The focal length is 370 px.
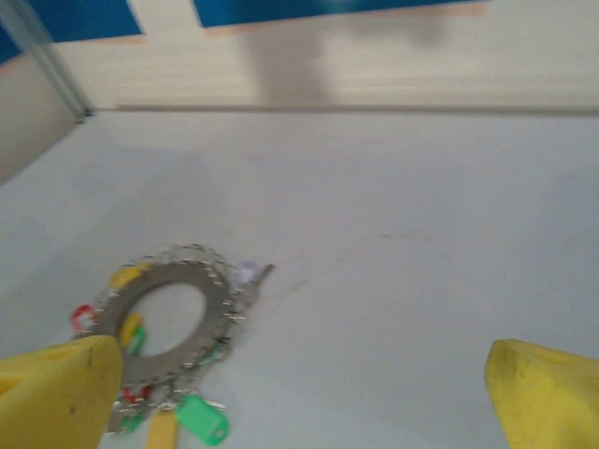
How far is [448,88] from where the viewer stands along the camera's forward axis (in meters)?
0.51

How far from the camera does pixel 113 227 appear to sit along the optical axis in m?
0.48

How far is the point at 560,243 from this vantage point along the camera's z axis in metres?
0.33

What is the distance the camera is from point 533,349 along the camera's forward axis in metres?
0.08

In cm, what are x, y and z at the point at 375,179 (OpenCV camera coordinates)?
(9.3, -5.4, 43.7)

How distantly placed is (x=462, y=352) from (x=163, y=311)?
0.27 meters

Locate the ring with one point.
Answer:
(216, 305)

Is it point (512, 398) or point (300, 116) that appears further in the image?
point (300, 116)

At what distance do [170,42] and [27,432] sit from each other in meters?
0.69

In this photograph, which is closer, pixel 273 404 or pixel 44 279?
pixel 273 404

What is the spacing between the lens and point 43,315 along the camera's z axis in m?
0.40

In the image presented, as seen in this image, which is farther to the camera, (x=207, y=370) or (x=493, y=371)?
(x=207, y=370)

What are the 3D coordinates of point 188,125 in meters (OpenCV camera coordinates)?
(-0.190, -0.172, 0.638)

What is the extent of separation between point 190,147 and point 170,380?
0.38 m

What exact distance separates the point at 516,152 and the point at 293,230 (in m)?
0.27

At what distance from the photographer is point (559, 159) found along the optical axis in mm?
397

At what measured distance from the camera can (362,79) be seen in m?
0.55

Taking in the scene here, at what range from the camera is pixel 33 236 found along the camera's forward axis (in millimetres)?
504
